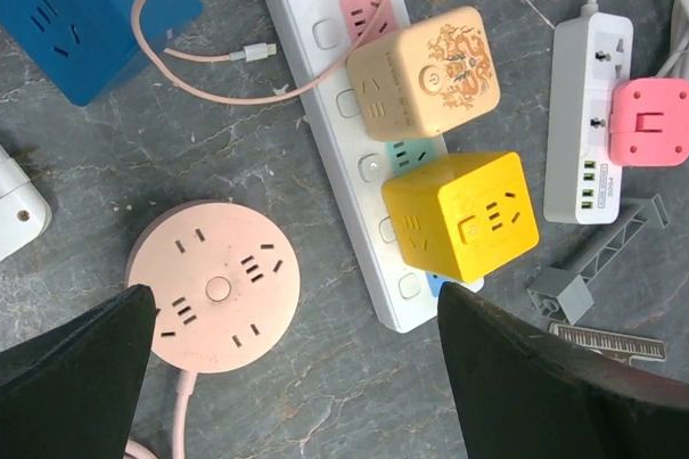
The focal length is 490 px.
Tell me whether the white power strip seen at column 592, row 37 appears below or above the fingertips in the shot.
The white power strip seen at column 592, row 37 appears above the fingertips in the shot.
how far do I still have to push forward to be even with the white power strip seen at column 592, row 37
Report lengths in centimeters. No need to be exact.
About 26 cm along the axis.
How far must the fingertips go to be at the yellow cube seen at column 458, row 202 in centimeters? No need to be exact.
About 15 cm from the yellow cube seen at column 458, row 202.
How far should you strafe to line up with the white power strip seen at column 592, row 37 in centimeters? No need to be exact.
22 cm to the right to line up with the white power strip seen at column 592, row 37.
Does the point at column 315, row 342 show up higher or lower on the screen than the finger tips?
In the picture, the point at column 315, row 342 appears lower than the finger tips.
